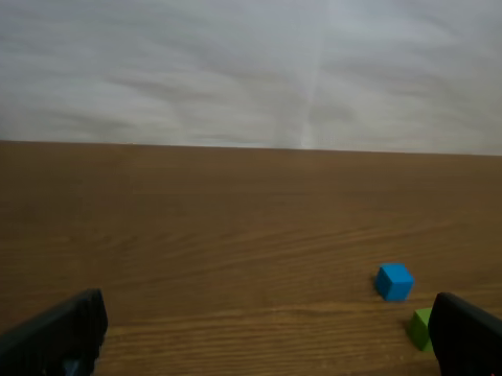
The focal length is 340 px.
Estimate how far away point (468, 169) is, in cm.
71.2
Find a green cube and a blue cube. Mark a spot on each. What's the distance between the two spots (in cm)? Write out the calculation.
Green cube: pixel (418, 328), depth ≈ 30.6 cm
Blue cube: pixel (394, 281), depth ≈ 34.3 cm
Gap across the image ≈ 3.4 cm
Depth gap = 34.3 - 30.6 = 3.7 cm
Distance = √(gap across the image² + depth gap²) = √(3.4² + 3.7²) = 5.0 cm
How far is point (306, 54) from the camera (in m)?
0.594
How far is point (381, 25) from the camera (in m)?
0.595
